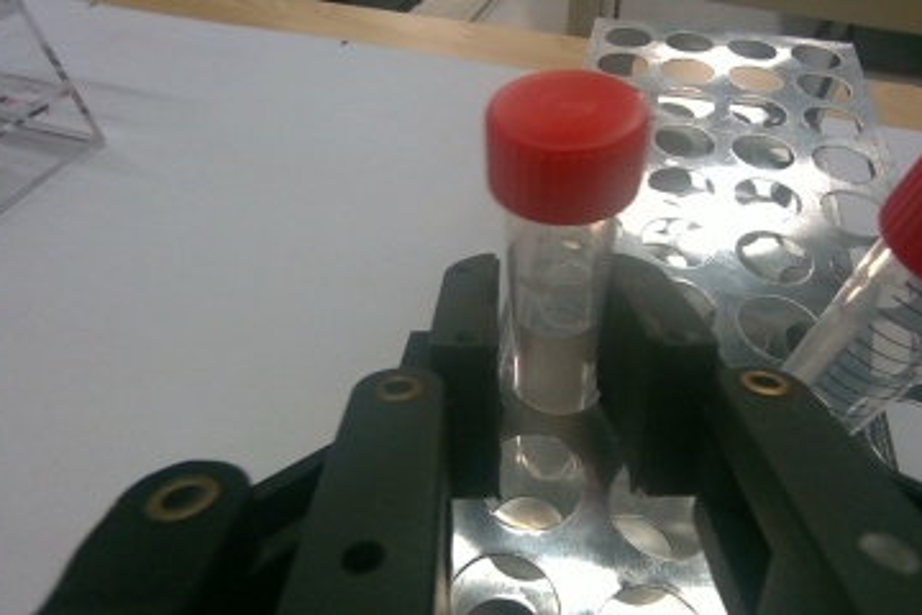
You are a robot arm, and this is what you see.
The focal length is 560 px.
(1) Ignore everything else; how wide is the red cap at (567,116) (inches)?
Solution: 0.7 inches
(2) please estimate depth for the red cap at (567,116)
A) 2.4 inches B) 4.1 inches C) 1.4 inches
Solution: A
